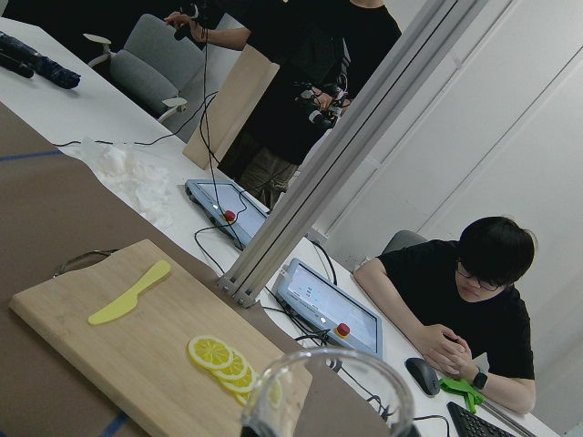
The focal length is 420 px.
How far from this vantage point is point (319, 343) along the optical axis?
2.927ft

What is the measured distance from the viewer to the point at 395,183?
2470 millimetres

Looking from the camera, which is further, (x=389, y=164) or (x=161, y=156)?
(x=389, y=164)

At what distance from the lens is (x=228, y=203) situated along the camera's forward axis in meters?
1.177

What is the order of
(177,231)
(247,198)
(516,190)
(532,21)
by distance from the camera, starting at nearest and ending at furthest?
(177,231) → (247,198) → (532,21) → (516,190)

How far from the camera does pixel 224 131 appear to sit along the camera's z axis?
129.5 cm

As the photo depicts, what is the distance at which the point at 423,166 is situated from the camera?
2.410 metres

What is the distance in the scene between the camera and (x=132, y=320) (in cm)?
50.9

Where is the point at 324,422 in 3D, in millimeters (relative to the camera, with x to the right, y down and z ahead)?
(22, 143, 293)

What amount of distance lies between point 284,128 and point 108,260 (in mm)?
1103

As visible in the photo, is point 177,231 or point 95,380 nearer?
point 95,380

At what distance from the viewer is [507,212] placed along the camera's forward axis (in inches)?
93.00

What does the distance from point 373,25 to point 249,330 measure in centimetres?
128.1

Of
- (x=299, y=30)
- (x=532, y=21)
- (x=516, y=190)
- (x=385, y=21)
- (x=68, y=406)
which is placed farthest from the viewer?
(x=516, y=190)

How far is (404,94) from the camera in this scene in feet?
1.832

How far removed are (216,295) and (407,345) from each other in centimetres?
74.1

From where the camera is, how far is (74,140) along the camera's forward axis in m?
1.004

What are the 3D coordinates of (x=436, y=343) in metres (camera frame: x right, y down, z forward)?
(0.413, 0.363, 1.208)

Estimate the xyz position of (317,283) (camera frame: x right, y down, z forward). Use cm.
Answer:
(6.5, 17.5, 110.6)

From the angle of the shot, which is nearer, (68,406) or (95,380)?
(68,406)

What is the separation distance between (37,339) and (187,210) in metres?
0.638

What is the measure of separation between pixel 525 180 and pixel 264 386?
2440 millimetres

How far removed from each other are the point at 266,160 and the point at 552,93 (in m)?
1.588
